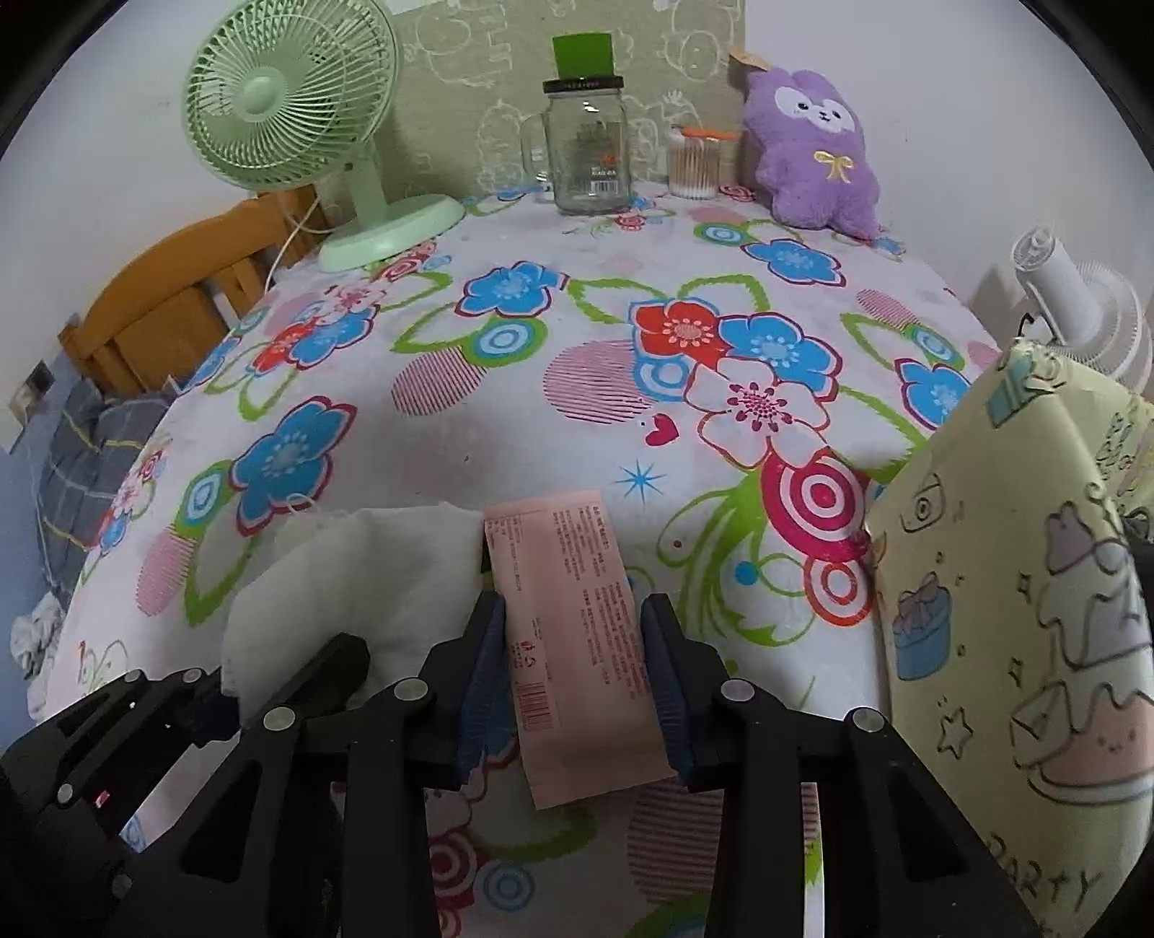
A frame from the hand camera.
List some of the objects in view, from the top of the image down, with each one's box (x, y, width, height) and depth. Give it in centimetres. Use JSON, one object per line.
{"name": "glass mason jar mug", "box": [521, 76, 111, 138], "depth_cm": 30.3}
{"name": "cotton swab container", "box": [667, 127, 69, 73], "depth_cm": 34.0}
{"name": "white cloth", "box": [222, 504, 261, 218], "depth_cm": 13.4}

